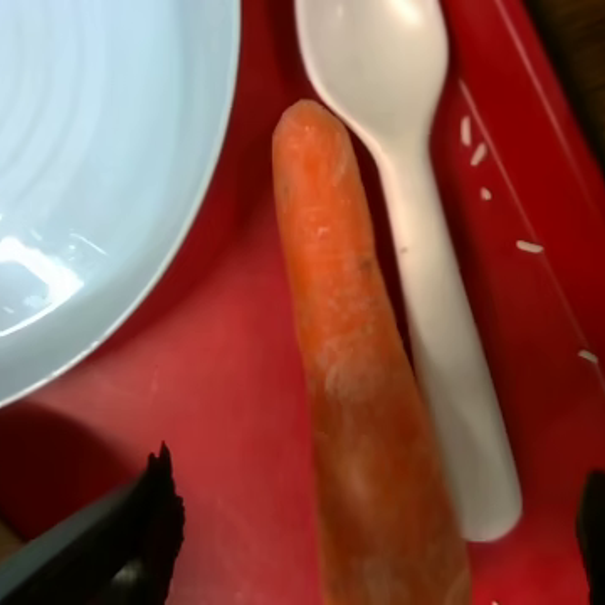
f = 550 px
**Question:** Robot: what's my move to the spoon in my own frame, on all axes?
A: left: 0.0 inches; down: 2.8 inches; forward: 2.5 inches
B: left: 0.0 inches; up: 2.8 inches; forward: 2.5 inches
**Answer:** B

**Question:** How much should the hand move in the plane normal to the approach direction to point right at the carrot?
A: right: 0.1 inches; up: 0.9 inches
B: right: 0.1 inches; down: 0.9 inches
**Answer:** B

